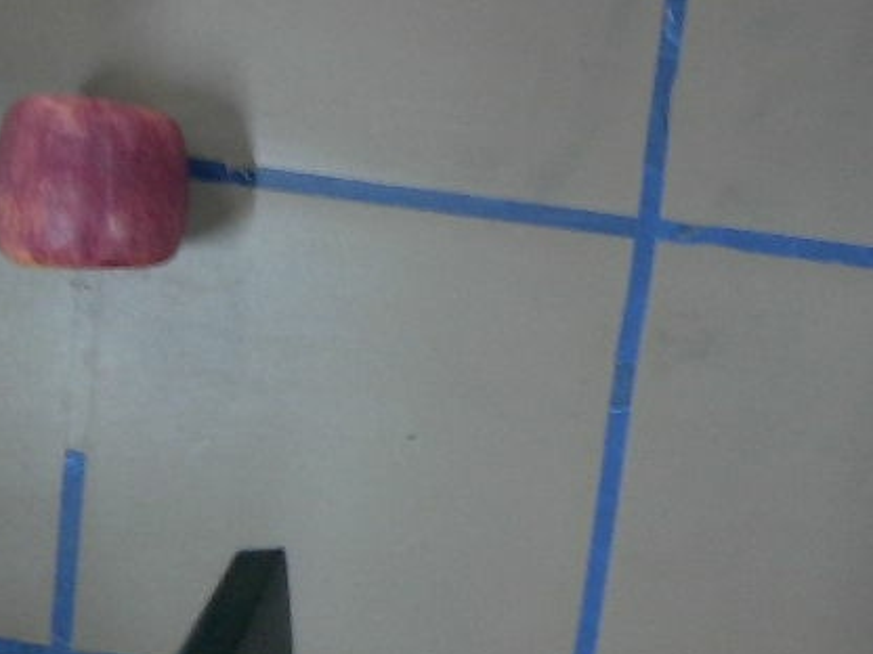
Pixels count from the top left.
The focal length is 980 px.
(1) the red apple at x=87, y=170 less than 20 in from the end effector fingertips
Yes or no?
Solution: yes
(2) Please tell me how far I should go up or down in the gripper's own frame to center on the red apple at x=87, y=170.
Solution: up 2.0 in
